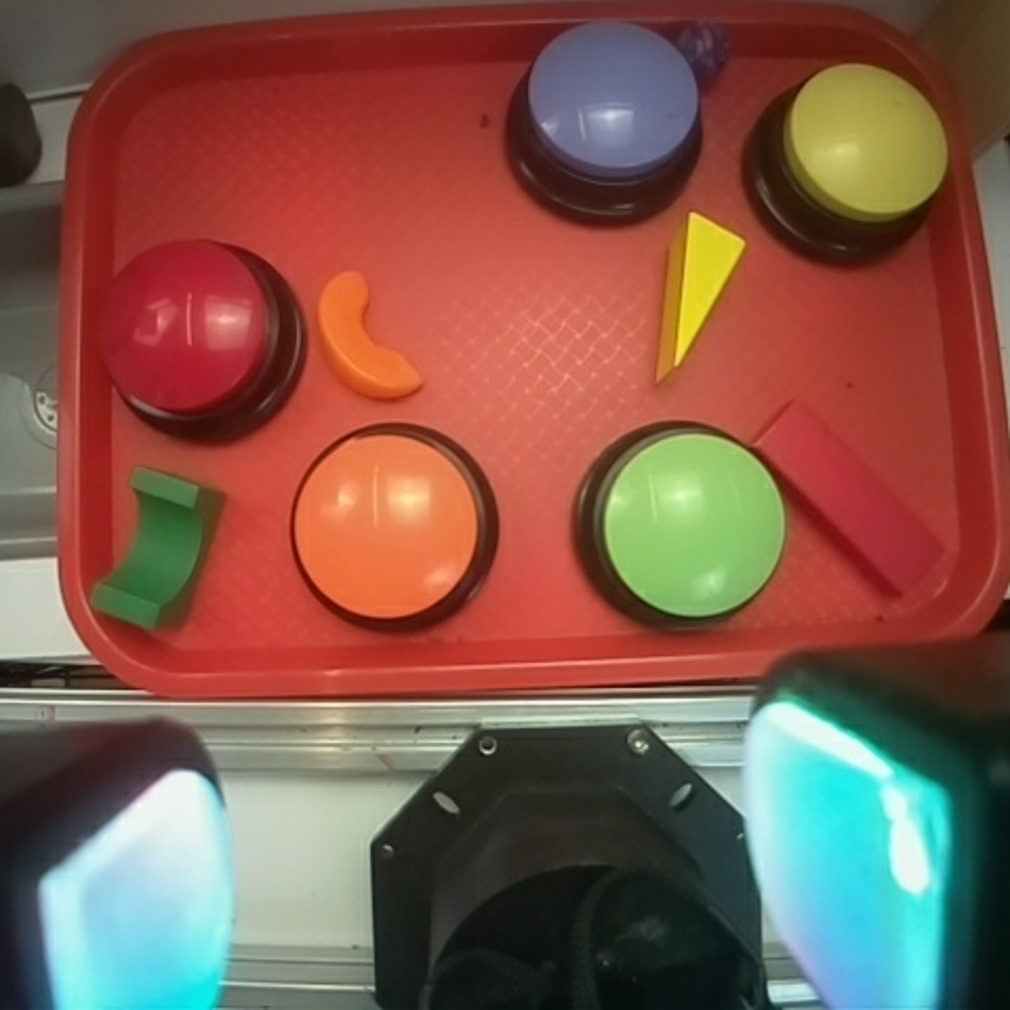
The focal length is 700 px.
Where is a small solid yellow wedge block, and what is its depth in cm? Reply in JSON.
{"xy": [703, 285], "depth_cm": 28.2}
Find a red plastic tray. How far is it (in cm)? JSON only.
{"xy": [485, 644], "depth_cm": 30.0}
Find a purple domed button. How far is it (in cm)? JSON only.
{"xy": [613, 99], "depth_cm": 28.0}
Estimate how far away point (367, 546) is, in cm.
27.3
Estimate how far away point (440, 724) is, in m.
0.296
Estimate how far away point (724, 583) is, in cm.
27.5
